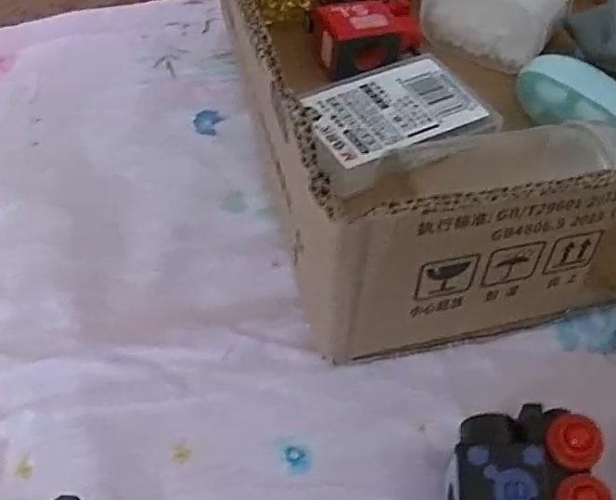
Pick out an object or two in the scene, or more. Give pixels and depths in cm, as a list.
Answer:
- box [498, 248]: 21.0 cm
- red toy car [364, 34]: 31.4 cm
- teal case [572, 90]: 29.6 cm
- black-and-blue toy train [503, 493]: 18.4 cm

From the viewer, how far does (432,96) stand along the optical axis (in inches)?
11.81

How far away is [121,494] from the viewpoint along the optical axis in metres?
0.21

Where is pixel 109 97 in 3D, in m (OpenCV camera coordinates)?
(-0.101, -0.080, 0.340)

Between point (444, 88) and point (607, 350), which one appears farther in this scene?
point (444, 88)

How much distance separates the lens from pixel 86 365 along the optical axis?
23.6cm

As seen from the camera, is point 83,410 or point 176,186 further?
point 176,186

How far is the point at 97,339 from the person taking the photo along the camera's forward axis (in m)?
0.24

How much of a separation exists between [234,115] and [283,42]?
2.12 inches

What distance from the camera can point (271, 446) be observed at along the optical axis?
222mm

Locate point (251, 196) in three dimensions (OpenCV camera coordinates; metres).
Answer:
(-0.024, -0.023, 0.297)

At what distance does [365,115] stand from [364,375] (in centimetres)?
11.2

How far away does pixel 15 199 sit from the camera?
0.951 feet

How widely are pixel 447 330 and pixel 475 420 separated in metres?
0.04

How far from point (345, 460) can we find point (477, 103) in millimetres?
170

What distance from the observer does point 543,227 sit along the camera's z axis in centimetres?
20.8

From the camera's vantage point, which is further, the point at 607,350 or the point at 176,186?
the point at 176,186

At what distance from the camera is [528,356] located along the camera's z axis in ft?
0.81
